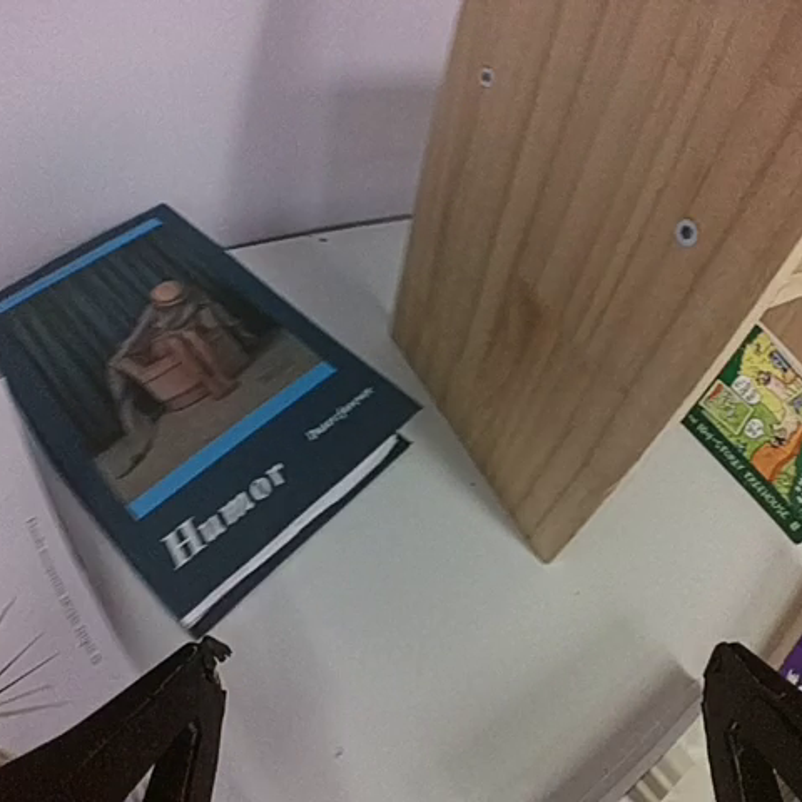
Input: Must the gripper travel right to line up horizontally with the cup-cover book at 209,425, which stays where it is? Yes or no?
Output: No
Input: If the green book at 771,426 stays put, does the cup-cover book at 209,425 need a nudge closer to the camera or farther from the camera to meet it?
Output: farther
Input: The green book at 771,426: which way does the cup-cover book at 209,425 have to move to get there, right or left?
Output: right
